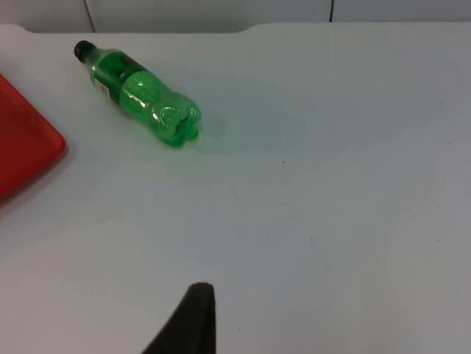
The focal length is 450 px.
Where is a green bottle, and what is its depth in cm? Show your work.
Location: (139, 94)
Opposite edges: (121, 108), (150, 72)
Span in pixels = √((150 − 121)² + (108 − 72)²) = 46 px
Actual span ≈ 5.8 cm
Depth = focal length × actual span ÷ span in pixels = 450 × 5.8 ÷ 46 = 56.7 cm
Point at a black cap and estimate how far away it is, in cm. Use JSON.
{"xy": [82, 49], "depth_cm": 63.5}
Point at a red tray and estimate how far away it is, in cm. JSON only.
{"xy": [23, 144], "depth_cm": 56.8}
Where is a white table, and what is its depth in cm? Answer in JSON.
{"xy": [331, 184], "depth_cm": 50.8}
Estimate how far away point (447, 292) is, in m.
0.417
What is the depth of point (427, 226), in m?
0.465
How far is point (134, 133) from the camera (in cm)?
57.7
